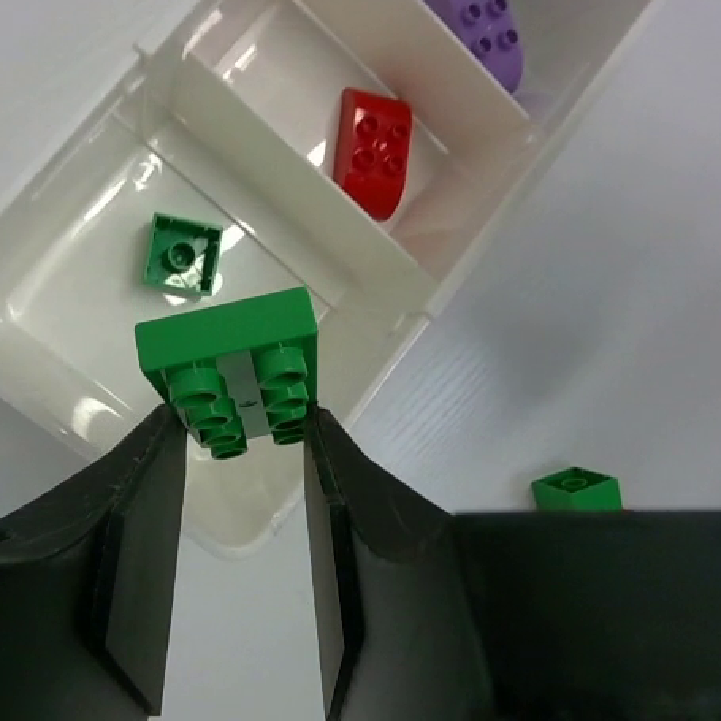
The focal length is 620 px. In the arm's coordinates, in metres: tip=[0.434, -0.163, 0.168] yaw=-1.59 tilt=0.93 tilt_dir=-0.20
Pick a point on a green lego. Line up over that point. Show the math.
Green lego: pixel (227, 365)
Going straight down, the gripper lands at: (244, 418)
Gap right in the picture ~ -0.010 m
Gap up in the picture ~ 0.013 m
Picture right, in the arm's axes = (cos(yaw), sin(yaw)) = (cos(-1.59), sin(-1.59)) = (-0.019, -1.000)
Picture up, in the arm's axes = (-sin(yaw), cos(yaw)) = (1.000, -0.019)
Move = gap right * picture right + gap up * picture up = -0.010 * (-0.019, -1.000) + 0.013 * (1.000, -0.019) = (0.013, 0.010) m
New position = tip + move = (0.434, -0.163) + (0.013, 0.010) = (0.447, -0.153) m
Distance to move = sqrt(0.013**2 + 0.010**2) = 0.016 m
Lined up already (within 0.02 m)? 0.016 < 0.02, so yes
